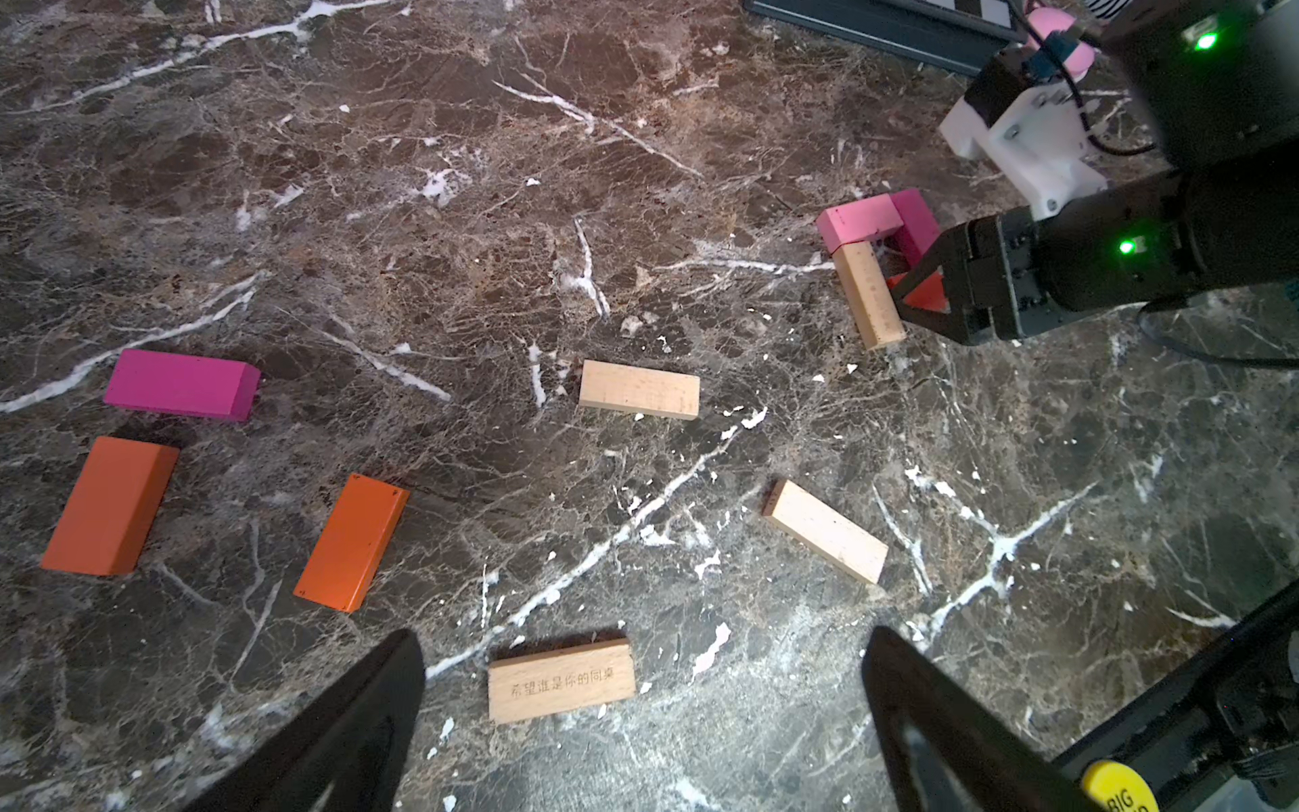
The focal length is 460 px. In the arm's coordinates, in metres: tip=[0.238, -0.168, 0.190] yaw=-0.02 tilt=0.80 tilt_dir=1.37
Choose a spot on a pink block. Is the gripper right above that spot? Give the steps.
Pink block: pixel (160, 381)
Where the gripper would land: (582, 589)
Offset right in the picture ≈ -0.227 m
Offset up in the picture ≈ 0.099 m
Picture right, in the arm's axes = (cos(yaw), sin(yaw)) = (cos(-0.02), sin(-0.02)) = (1.000, -0.020)
Picture up, in the arm's axes = (-sin(yaw), cos(yaw)) = (0.020, 1.000)
Move = offset right × picture right + offset up × picture up = -0.227 × (1.000, -0.020) + 0.099 × (0.020, 1.000) = (-0.225, 0.104) m
Target = tip + move = (0.238, -0.168) + (-0.225, 0.104) = (0.013, -0.064) m
Length of the move = √((-0.225)² + 0.104²) = 0.248 m
Lined up (within 0.02 m)? 0.248 ≥ 0.02, so no
